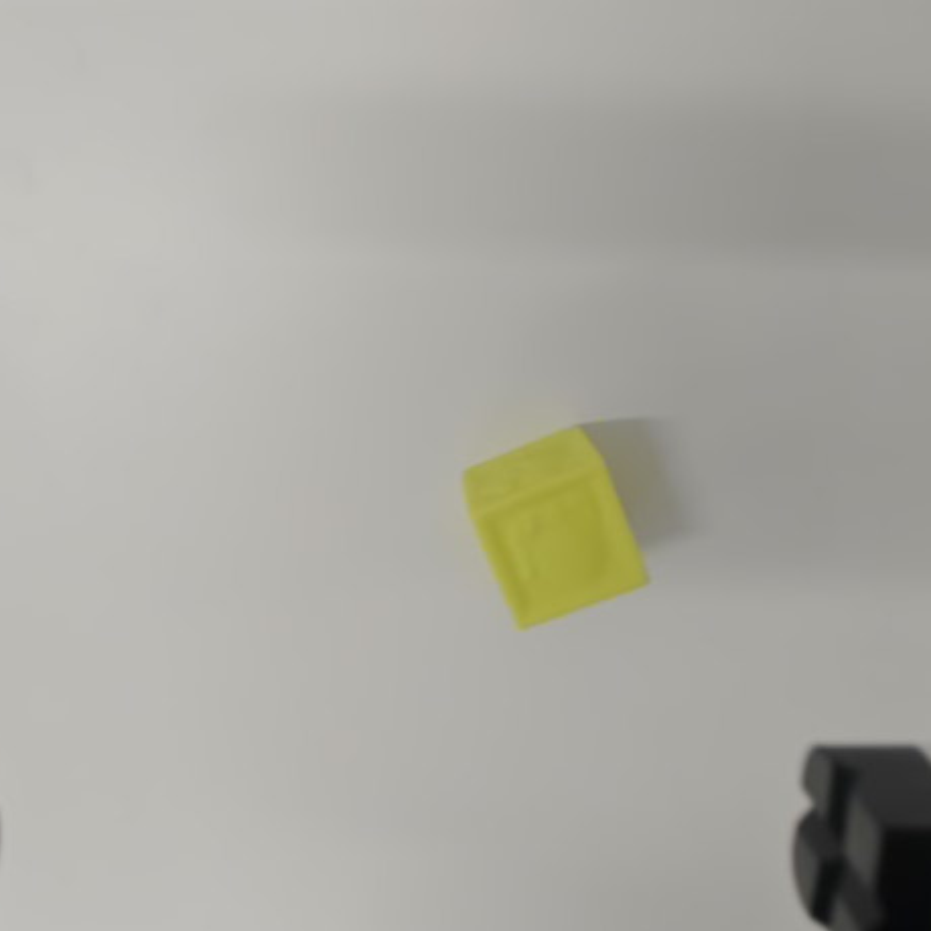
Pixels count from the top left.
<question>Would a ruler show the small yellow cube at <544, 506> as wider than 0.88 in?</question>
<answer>Yep</answer>
